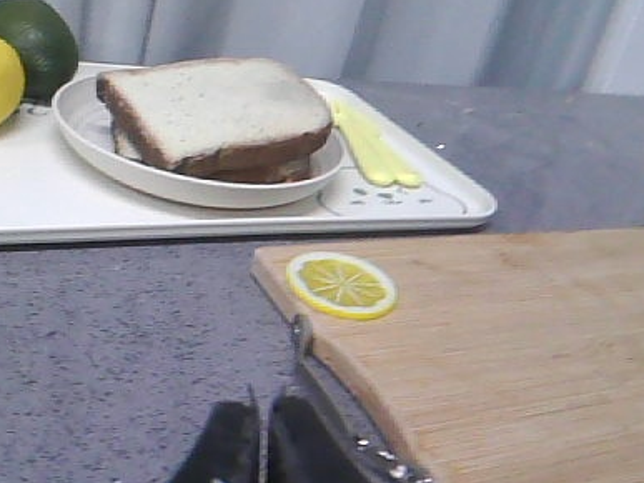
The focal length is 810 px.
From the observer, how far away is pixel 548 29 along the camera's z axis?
950 mm

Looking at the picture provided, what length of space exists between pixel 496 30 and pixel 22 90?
1.840 ft

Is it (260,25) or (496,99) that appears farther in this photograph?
(496,99)

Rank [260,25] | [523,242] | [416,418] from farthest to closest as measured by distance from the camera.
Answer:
[260,25] → [523,242] → [416,418]

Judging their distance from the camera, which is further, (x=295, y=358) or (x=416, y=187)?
(x=416, y=187)

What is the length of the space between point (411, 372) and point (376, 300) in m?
0.052

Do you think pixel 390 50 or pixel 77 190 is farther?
pixel 390 50

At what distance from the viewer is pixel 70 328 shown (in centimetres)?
37.0

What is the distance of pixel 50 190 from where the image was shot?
1.560 feet

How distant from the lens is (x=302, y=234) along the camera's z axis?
50.4cm

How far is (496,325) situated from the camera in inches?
16.80

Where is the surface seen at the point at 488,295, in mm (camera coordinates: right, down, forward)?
(90, 30, 454)

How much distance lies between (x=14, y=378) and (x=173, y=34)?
0.473 metres

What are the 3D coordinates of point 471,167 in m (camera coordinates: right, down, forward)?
(0.122, -0.060, 0.680)

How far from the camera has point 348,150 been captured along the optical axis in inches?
25.29

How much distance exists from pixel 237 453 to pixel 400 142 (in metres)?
0.583

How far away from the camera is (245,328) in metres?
0.402

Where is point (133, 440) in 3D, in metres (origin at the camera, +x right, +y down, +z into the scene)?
(-0.074, 0.079, 0.318)

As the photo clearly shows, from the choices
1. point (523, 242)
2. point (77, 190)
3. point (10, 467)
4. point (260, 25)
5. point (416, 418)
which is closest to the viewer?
point (10, 467)

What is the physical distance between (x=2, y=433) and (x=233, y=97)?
0.290 metres

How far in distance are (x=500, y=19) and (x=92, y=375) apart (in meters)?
0.701

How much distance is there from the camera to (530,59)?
0.958 metres

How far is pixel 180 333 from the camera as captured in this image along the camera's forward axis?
38.7 centimetres
